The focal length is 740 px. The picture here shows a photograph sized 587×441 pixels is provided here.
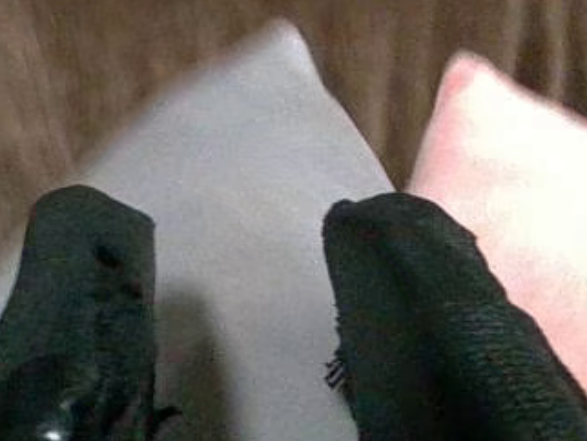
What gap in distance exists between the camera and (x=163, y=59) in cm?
44.0

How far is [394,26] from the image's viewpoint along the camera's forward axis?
45.2cm

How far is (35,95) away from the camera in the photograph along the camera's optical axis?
424mm

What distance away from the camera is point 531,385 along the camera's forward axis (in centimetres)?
6.6

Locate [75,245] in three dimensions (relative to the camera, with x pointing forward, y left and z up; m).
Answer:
(0.074, 0.022, -0.003)

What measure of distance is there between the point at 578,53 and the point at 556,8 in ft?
0.099

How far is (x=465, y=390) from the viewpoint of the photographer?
6.6cm

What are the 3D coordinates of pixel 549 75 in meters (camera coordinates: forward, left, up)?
(0.442, -0.144, 0.084)

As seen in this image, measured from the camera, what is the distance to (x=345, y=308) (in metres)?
0.093

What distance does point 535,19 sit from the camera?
1.463ft

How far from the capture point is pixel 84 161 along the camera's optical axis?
1.458 feet

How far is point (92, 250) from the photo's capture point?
0.074 m

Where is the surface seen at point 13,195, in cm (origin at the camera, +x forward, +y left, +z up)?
(43.4, 17.1, 1.4)

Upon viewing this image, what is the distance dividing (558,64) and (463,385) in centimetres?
41.1
